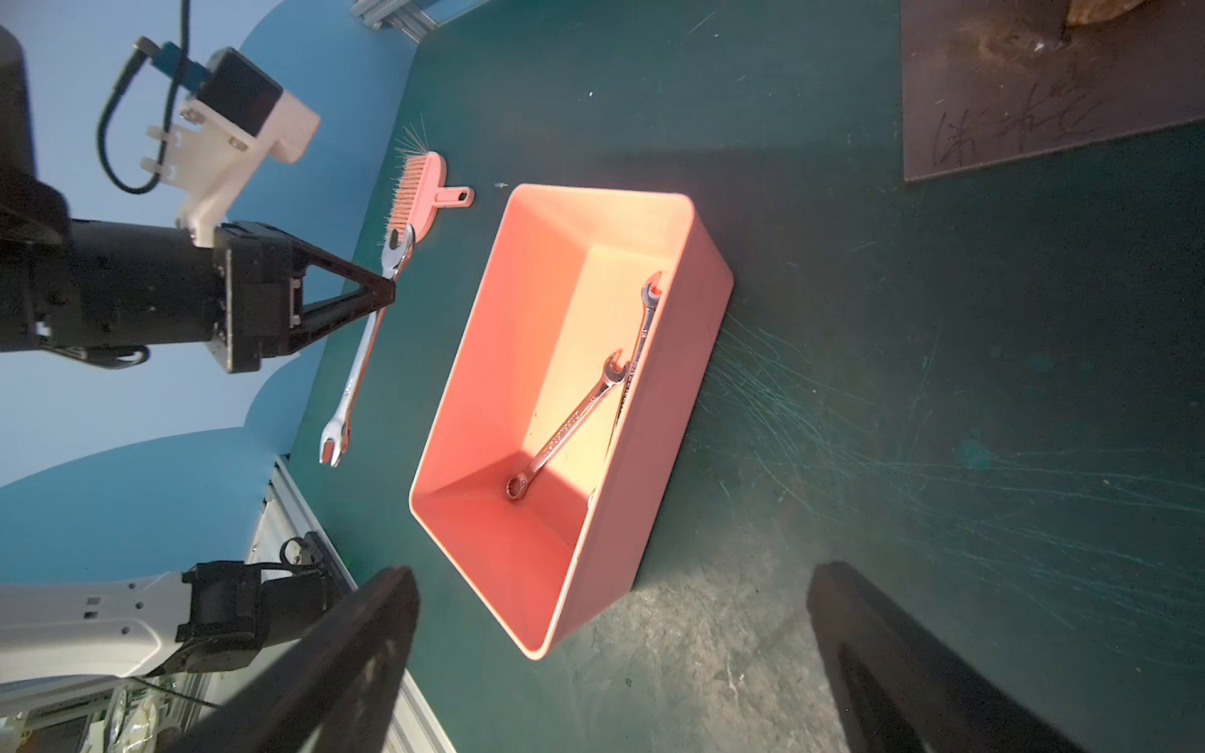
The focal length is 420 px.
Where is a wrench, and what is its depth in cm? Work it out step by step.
Location: (612, 372)
Endpoints: (511, 499), (618, 365)
Size in pixels = √((618 - 511)² + (499 - 365)²) = 171 px
Actual size ≈ 14.2 cm
Depth = focal length · actual size / size in pixels = 420 · 14.2 / 171 = 34.9 cm
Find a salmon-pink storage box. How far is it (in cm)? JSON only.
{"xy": [546, 553], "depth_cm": 30.5}
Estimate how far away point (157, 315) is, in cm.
20.7
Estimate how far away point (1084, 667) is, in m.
0.160
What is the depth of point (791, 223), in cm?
26.2
